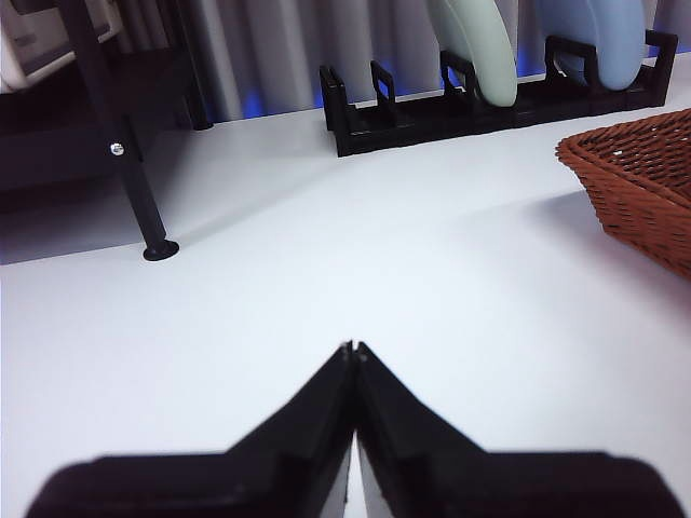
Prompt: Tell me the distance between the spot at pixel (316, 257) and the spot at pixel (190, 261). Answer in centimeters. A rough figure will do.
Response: 11 centimeters

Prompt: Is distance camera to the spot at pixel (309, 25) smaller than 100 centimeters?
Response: yes

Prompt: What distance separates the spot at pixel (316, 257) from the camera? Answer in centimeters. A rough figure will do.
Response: 39 centimeters

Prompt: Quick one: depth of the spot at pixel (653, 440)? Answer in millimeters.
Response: 225 millimeters

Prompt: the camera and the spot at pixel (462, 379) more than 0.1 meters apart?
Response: yes

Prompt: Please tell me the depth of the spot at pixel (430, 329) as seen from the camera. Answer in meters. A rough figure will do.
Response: 0.30 meters

